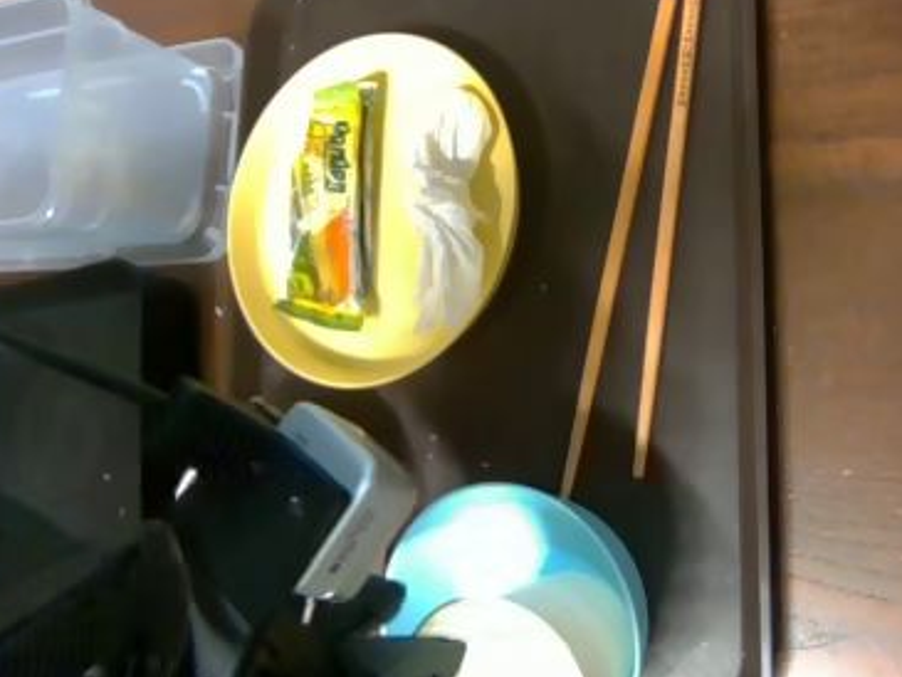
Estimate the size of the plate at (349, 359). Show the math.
Physical size ~ 18.2 cm
Edge pixels: (373, 35), (373, 384)
Size in the image = 384 - 35 = 349 px
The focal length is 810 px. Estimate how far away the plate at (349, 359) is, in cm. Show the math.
Depth = focal length * physical size / size in the image = 810 * 18.2 / 349 = 42.2 cm
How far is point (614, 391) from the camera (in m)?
0.362
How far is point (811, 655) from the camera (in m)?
0.318
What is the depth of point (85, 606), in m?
0.077
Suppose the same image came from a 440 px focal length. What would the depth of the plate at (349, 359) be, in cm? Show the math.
Depth = focal length * physical size / size in the image = 440 * 18.2 / 349 = 22.9 cm
